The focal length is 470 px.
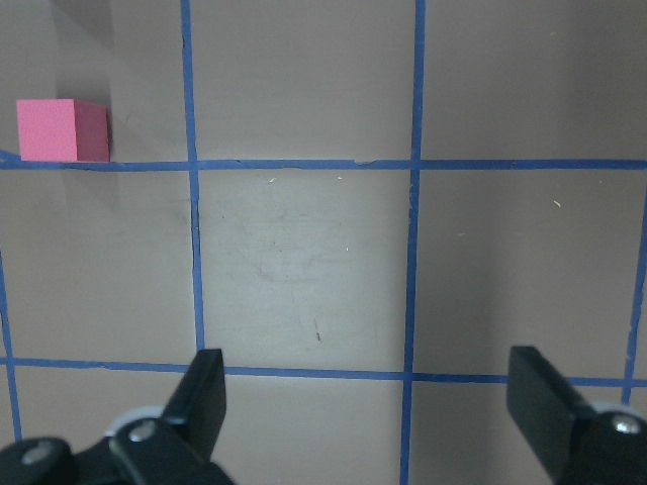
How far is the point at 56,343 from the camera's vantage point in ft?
1.855

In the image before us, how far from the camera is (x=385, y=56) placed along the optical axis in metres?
0.482

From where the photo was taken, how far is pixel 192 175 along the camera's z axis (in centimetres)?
51.9

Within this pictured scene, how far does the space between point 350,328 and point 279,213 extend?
0.152m

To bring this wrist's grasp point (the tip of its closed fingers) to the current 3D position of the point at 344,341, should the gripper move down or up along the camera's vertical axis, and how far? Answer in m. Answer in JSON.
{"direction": "down", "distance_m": 0.075}

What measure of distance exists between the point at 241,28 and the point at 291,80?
0.242 feet

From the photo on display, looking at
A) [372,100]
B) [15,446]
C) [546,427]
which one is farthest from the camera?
[372,100]

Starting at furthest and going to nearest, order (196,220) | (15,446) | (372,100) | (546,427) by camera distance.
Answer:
(196,220) > (372,100) > (546,427) > (15,446)

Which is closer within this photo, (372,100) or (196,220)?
(372,100)

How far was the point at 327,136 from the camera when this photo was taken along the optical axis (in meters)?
0.501

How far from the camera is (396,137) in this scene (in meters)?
0.495

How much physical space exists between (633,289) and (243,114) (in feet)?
1.495

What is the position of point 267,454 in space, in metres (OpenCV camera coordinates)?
(-0.078, 0.257, 0.569)

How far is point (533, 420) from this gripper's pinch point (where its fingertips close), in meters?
0.055

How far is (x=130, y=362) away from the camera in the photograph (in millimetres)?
562

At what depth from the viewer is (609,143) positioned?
18.88 inches

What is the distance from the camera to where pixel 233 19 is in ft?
1.600

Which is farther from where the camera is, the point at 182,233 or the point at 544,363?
the point at 182,233

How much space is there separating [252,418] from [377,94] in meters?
0.397

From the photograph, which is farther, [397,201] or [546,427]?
[397,201]

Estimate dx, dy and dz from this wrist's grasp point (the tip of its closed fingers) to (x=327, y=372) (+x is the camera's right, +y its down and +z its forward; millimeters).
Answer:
(-17, 113, 386)

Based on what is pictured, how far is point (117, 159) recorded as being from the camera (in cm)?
52.2

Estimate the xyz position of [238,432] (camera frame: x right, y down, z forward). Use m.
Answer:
(-0.113, 0.231, 0.567)

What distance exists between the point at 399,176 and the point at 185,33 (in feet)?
0.885

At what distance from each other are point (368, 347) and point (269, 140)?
25.4 centimetres

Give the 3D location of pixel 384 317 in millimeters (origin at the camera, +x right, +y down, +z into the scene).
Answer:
(59, 86, 529)

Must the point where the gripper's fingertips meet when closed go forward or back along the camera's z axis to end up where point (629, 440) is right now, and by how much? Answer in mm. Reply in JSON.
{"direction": "back", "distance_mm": 67}
